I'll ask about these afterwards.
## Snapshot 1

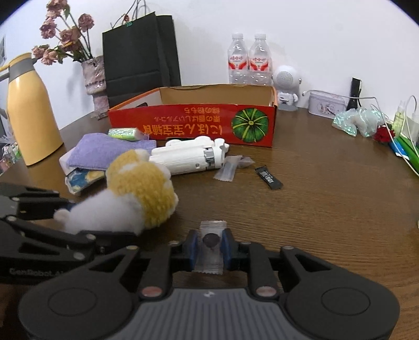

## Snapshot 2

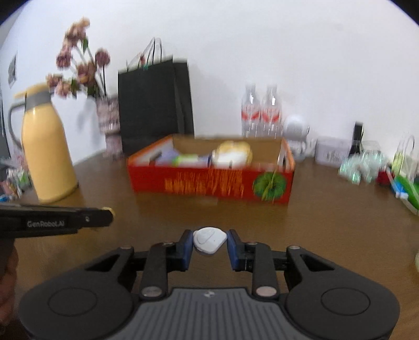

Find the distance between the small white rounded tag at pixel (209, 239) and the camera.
119 mm.

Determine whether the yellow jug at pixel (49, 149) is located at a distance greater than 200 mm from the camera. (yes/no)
Yes.

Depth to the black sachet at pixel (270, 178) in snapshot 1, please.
231 mm.

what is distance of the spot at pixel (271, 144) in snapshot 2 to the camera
503 mm.

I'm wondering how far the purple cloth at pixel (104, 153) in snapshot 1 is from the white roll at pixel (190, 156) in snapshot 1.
137 mm.

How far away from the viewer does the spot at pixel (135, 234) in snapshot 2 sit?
283 mm.

